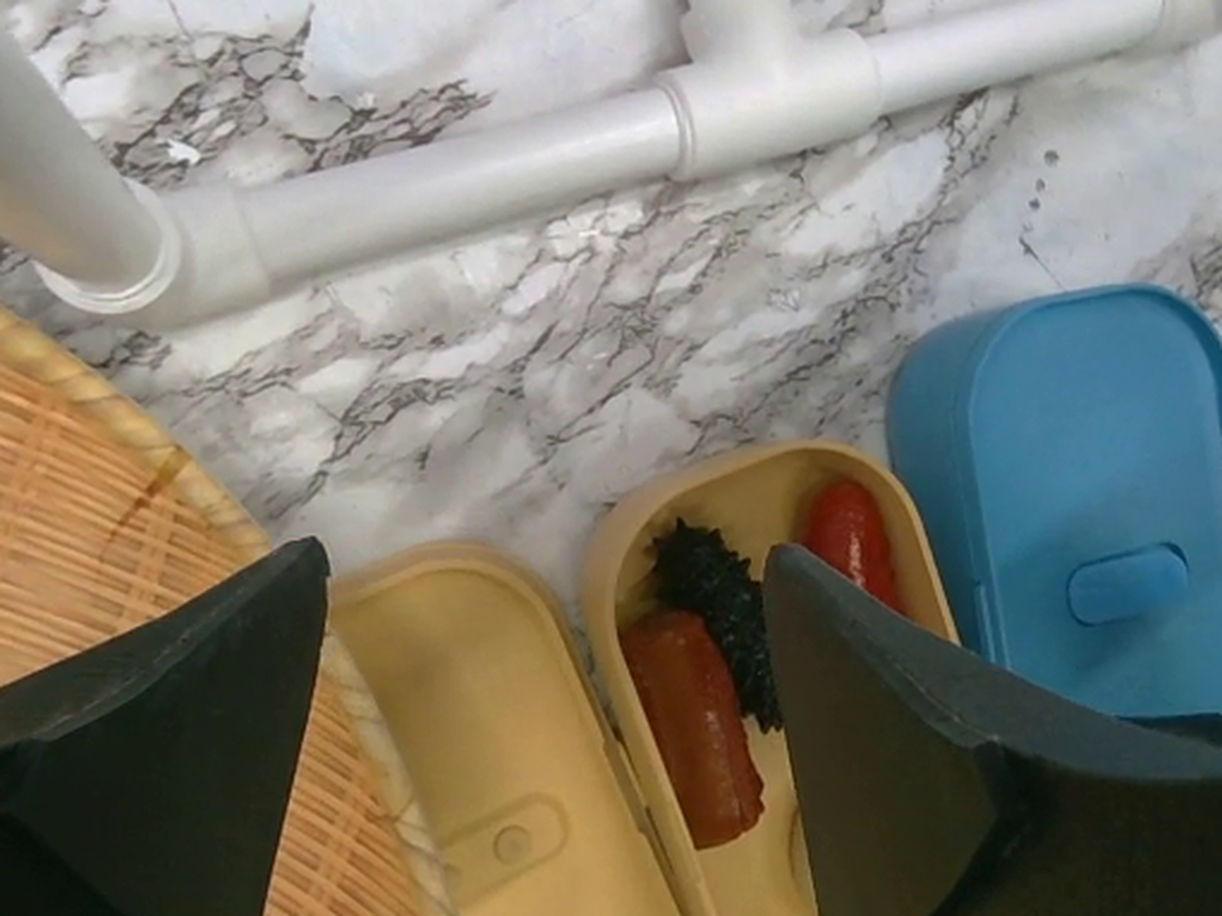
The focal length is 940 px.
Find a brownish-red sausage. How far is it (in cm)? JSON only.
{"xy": [677, 663], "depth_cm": 27.9}
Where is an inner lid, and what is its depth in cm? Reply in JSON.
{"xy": [1122, 596], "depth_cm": 29.0}
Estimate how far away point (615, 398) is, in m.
0.303
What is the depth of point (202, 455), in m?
0.272
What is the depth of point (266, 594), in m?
0.121
